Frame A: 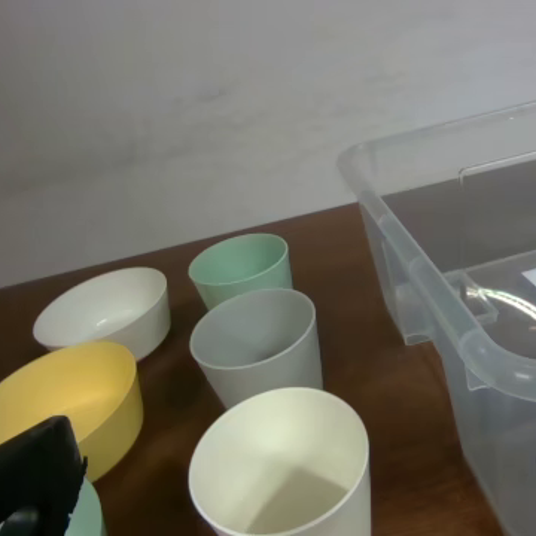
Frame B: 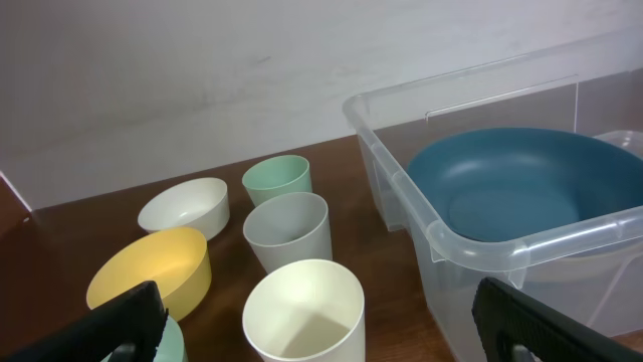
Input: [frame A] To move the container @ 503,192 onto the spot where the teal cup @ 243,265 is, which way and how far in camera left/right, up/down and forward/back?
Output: 22cm to the left / 6cm down / 0cm back
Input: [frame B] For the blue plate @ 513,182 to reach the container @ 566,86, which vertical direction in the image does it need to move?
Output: up
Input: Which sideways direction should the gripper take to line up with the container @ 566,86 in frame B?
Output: right
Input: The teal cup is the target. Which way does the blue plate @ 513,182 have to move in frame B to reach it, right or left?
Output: left
